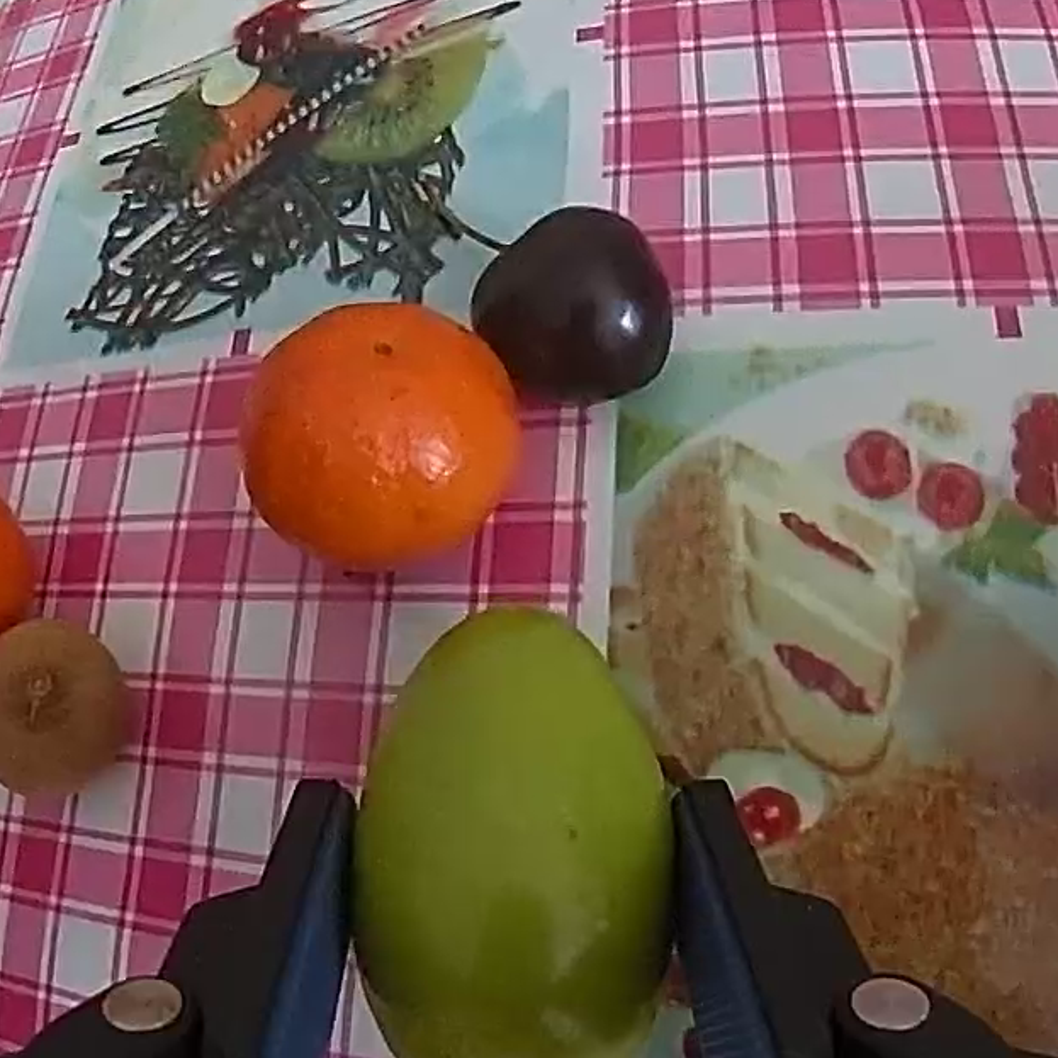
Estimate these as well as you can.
Operator: If the brown fruit at pixel x=48, y=698 slides right in the image, does the sideways gap between it and the mandarin at pixel x=379, y=415 get smaller?
Robot: yes
Operator: Once the image is turned upside down by a half-turn rotation, is the brown fruit at pixel x=48, y=698 on the left or right of the mandarin at pixel x=379, y=415?
Robot: right
